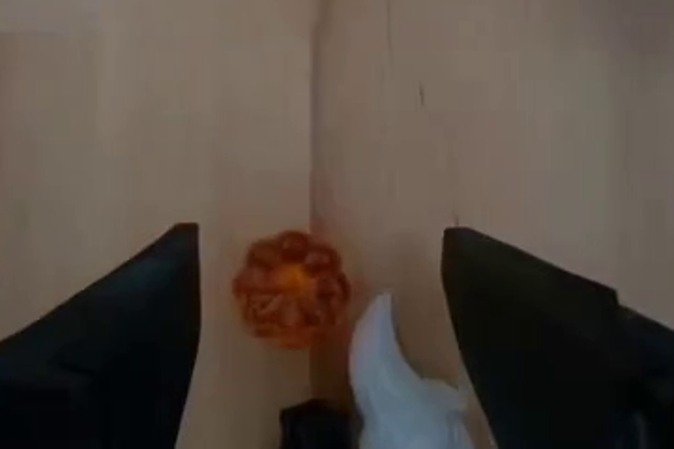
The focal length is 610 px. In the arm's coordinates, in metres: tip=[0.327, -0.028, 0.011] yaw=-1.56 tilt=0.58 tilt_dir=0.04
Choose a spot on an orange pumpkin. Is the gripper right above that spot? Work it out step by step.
Orange pumpkin: at (293, 287)
Going straight down, the gripper lands at: (334, 263)
Gap right in the picture: about -0.008 m
Gap up in the picture: about -0.005 m
Picture right, in the arm's axes = (cos(yaw), sin(yaw)) = (cos(-1.56), sin(-1.56)) = (0.011, -1.000)
Picture up, in the arm's axes = (-sin(yaw), cos(yaw)) = (1.000, 0.011)
Move = gap right * picture right + gap up * picture up = -0.008 * (0.011, -1.000) + (-0.005) * (1.000, 0.011) = (-0.005, 0.008) m
New position = tip + move = (0.327, -0.028) + (-0.005, 0.008) = (0.322, -0.020) m
Distance to move = sqrt((-0.005)^2 + 0.008^2) = 0.009 m
Lined up (within 0.02 m)? 0.009 < 0.02, so yes
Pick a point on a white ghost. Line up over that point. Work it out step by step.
White ghost: at (401, 401)
Going straight down, the gripper lands at: (334, 263)
Gap right in the picture: about 0.013 m
Gap up in the picture: about -0.027 m
Picture right, in the arm's axes = (cos(yaw), sin(yaw)) = (cos(-1.56), sin(-1.56)) = (0.011, -1.000)
Picture up, in the arm's axes = (-sin(yaw), cos(yaw)) = (1.000, 0.011)
Move = gap right * picture right + gap up * picture up = 0.013 * (0.011, -1.000) + (-0.027) * (1.000, 0.011) = (-0.027, -0.013) m
New position = tip + move = (0.327, -0.028) + (-0.027, -0.013) = (0.300, -0.041) m
Distance to move = sqrt((-0.027)^2 + (-0.013)^2) = 0.030 m
Lined up before the move (within 0.02 m)? 0.030 >= 0.02, so no
